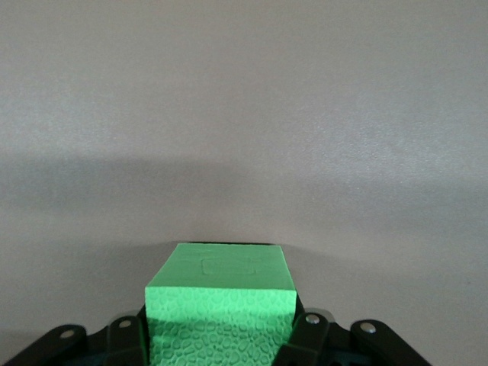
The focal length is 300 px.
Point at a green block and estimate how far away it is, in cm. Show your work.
Position in the image: (221, 300)
Opposite edges: (146, 304), (295, 304)
Span in pixels = 295 − 146 = 149 px
True span ≈ 5.8 cm
Depth = focal length × true span ÷ span in pixels = 300 × 5.8 ÷ 149 = 11.7 cm
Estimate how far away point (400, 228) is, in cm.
18.2
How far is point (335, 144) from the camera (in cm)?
17.8
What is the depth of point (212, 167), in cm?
17.8
